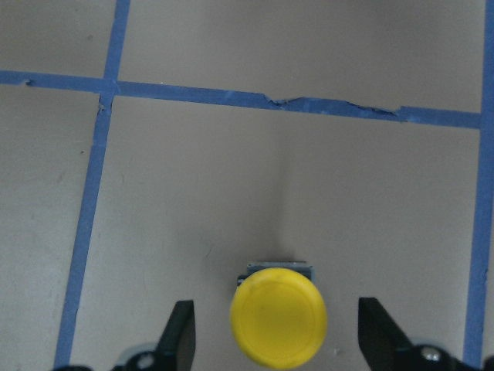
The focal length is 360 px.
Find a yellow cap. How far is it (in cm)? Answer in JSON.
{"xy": [279, 321], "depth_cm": 13.8}
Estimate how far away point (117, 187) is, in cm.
23.0
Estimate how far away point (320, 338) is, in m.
0.138
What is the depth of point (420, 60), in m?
0.217
